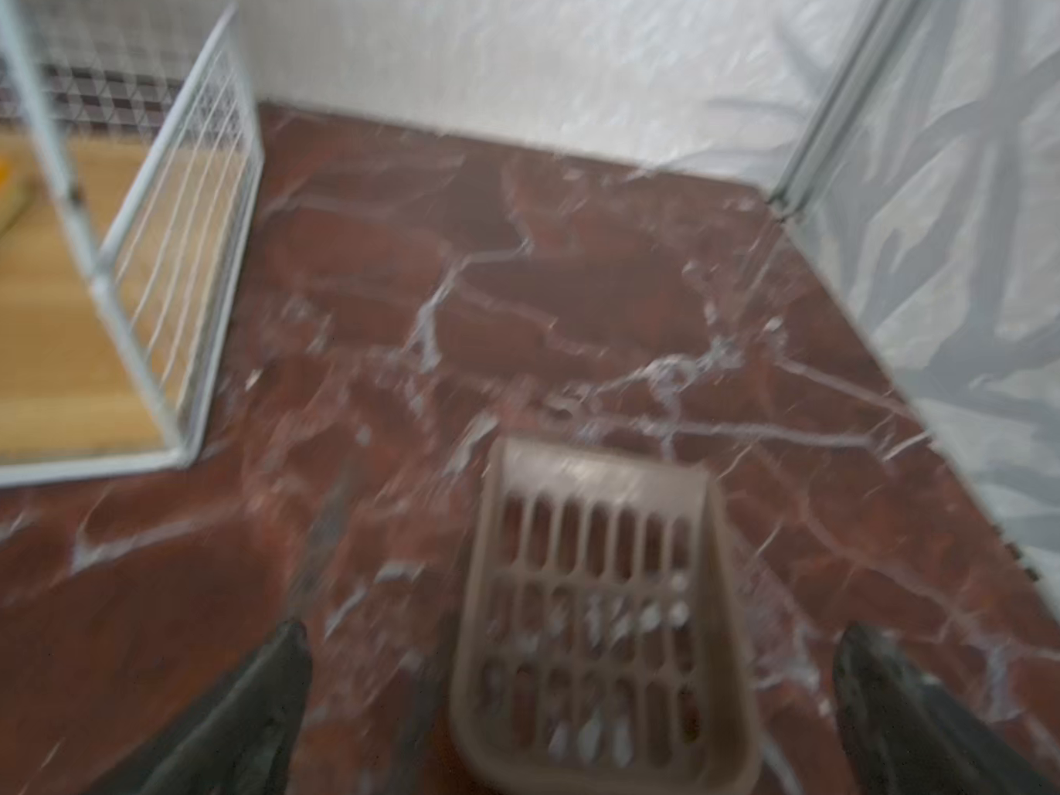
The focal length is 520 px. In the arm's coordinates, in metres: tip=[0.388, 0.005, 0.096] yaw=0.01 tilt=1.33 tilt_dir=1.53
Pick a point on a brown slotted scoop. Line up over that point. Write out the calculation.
Brown slotted scoop: at (606, 601)
Spot straight below the gripper: (502, 766)
Offset right in the picture ≈ 0.032 m
Offset up in the picture ≈ 0.046 m
Picture right, in the arm's axes = (cos(yaw), sin(yaw)) = (cos(0.01), sin(0.01)) = (1.000, 0.010)
Picture up, in the arm's axes = (-sin(yaw), cos(yaw)) = (-0.010, 1.000)
Move = offset right × picture right + offset up × picture up = 0.032 × (1.000, 0.010) + 0.046 × (-0.010, 1.000) = (0.032, 0.046) m
Goal = tip + move = (0.388, 0.005) + (0.032, 0.046) = (0.420, 0.051) m
Length of the move = √(0.032² + 0.046²) = 0.056 m
Lined up to begin with (within 0.02 m)? 0.056 ≥ 0.02, so no
